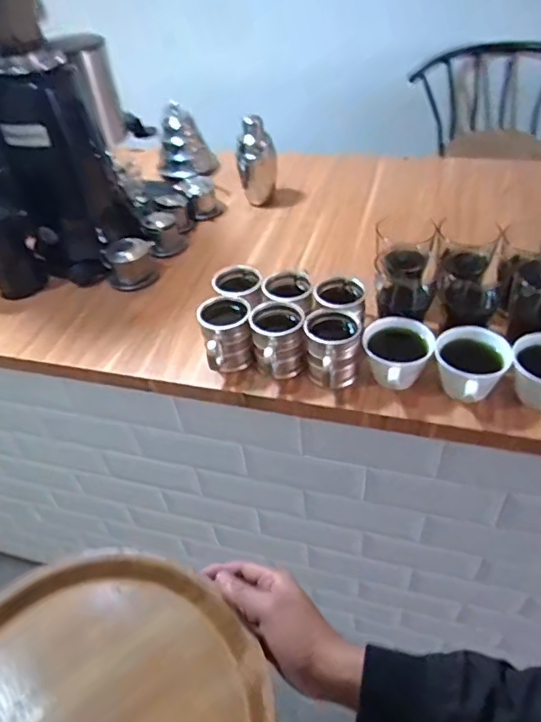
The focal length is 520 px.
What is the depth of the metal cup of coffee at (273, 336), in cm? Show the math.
Edges: (277, 302), (277, 380)
Actual size ≈ 11.0 cm
Size in pixels = 380 - 302 = 78 px
Depth = focal length · actual size / size in pixels = 520 · 11.0 / 78 = 73.3 cm
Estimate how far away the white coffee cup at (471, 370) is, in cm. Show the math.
Edges: (434, 355), (513, 355)
Actual size ≈ 10.4 cm
Size in pixels = 513 - 434 = 79 px
Depth = focal length · actual size / size in pixels = 520 · 10.4 / 79 = 68.5 cm
